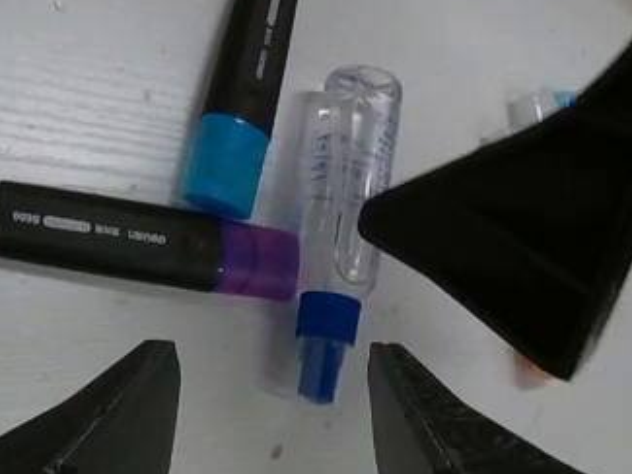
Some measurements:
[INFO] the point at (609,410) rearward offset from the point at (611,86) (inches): 8.3
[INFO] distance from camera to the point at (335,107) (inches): 12.4
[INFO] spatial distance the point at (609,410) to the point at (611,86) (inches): 10.1
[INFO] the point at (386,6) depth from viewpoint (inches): 13.6
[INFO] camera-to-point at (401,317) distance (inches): 12.5
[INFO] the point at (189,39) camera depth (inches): 11.3
